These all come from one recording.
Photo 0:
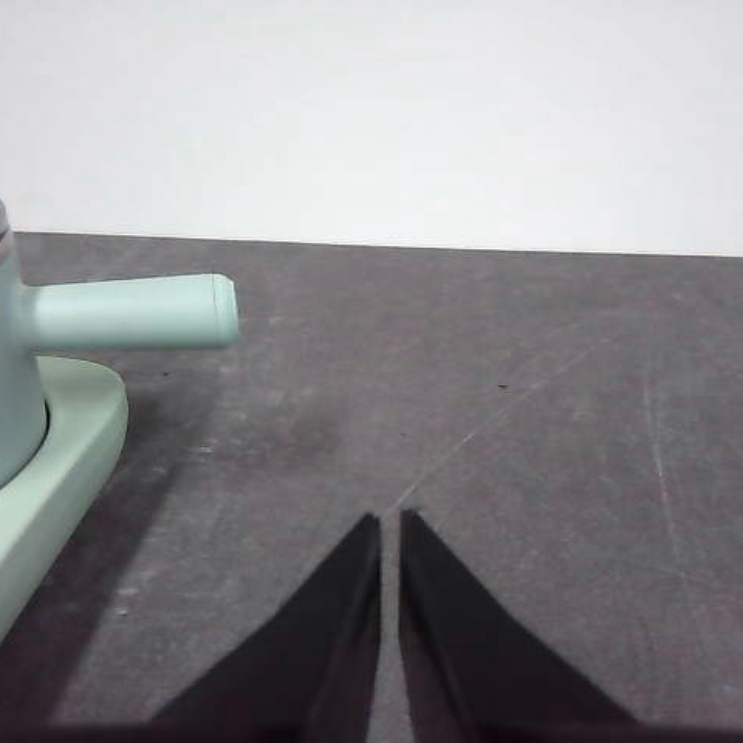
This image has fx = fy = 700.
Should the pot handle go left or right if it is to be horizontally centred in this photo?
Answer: Right.
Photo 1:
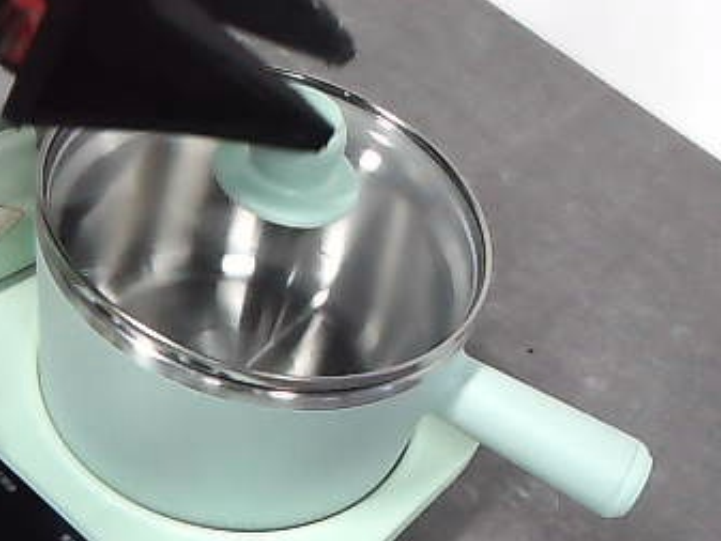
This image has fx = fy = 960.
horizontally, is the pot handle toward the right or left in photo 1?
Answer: Right.
